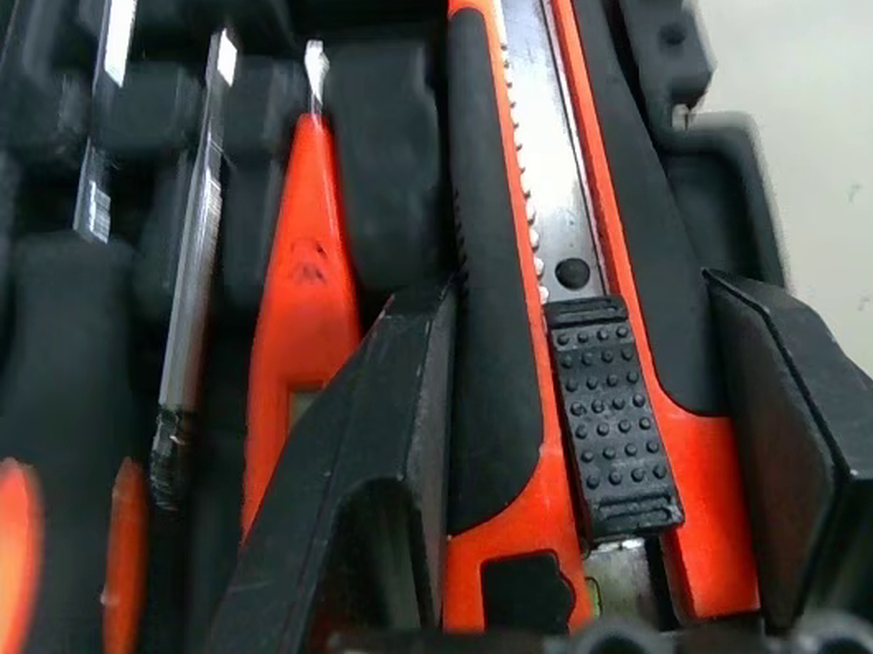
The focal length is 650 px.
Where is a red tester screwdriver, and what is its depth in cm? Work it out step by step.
Position in the image: (308, 333)
Opposite edges: (265, 285), (356, 301)
Span in pixels = √((356 − 265)² + (301 − 285)²) = 92 px
Real span ≈ 1.4 cm
Distance = focal length × real span / span in pixels = 650 × 1.4 / 92 = 9.9 cm
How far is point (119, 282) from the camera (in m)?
0.099
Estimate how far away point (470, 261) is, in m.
0.101
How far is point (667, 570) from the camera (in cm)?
8.3
